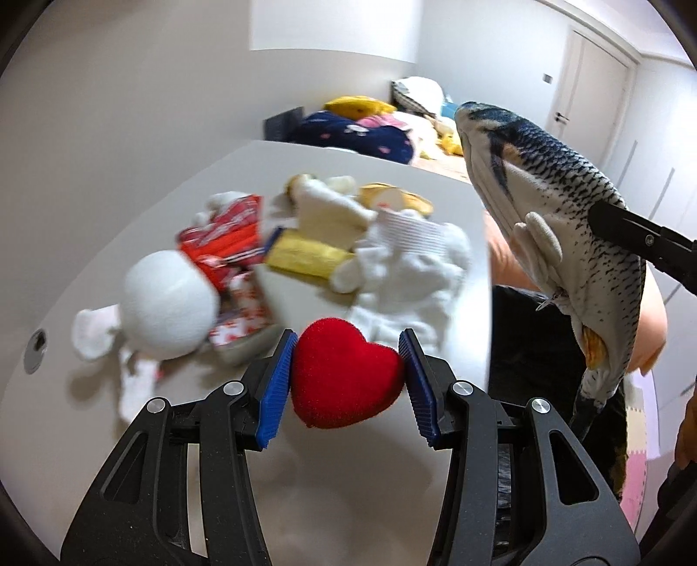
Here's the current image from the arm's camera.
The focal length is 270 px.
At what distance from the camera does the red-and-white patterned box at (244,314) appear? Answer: Approx. 198 mm.
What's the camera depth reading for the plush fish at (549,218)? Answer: Approx. 101 mm.
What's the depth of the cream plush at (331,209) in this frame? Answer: Approx. 268 mm.
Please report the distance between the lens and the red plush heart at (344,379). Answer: Approx. 97 mm.
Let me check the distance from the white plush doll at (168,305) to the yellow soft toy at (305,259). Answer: Approx. 136 mm.
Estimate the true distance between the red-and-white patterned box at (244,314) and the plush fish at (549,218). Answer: Approx. 211 mm.
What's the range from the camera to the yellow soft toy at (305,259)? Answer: Approx. 255 mm.
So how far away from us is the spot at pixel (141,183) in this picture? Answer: Approx. 306 mm.
